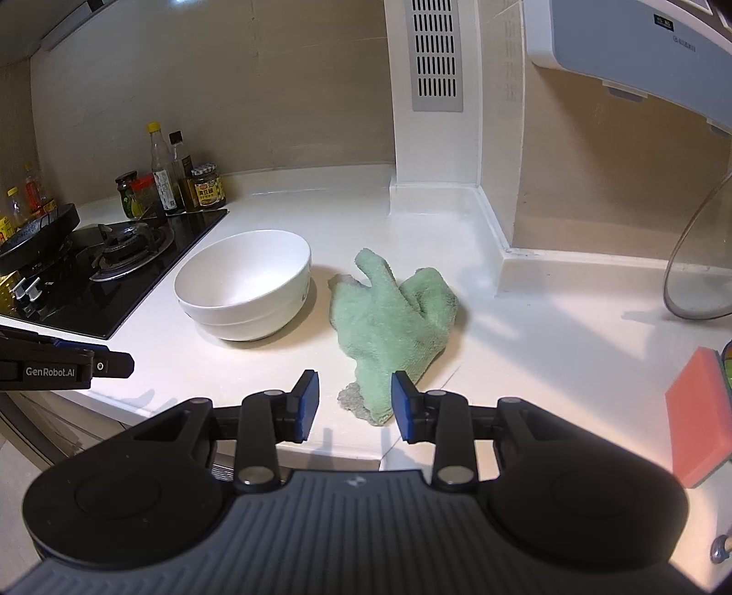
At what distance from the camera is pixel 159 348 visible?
366mm

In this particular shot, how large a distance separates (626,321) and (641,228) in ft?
0.392

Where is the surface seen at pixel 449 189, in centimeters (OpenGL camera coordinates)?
(16.1, 18.5, -56.4)

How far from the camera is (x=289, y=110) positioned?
65.7 centimetres

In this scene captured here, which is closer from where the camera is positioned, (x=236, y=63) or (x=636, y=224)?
(x=636, y=224)

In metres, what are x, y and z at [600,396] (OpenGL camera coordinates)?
(0.236, -0.099, -0.258)

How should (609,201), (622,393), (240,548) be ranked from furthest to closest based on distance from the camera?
1. (609,201)
2. (622,393)
3. (240,548)

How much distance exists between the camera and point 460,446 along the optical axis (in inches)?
2.61

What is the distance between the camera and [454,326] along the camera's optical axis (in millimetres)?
362

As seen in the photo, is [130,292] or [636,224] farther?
[130,292]

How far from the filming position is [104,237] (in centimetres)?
61.9

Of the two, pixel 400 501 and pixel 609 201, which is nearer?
pixel 400 501

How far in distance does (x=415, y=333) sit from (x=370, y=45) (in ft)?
1.937

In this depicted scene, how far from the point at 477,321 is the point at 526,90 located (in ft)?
0.835

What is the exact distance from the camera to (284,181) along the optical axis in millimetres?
750

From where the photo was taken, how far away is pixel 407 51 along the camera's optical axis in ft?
1.437

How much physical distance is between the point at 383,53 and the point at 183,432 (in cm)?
71.7

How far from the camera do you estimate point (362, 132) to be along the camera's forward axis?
2.197 feet

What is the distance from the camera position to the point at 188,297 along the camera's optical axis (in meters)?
0.349

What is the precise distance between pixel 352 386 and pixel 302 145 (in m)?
0.589

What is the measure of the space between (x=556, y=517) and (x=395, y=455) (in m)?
0.226

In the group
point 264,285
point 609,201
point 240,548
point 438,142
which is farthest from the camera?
point 438,142

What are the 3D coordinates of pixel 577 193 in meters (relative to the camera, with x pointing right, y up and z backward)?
(0.245, 0.112, -0.309)
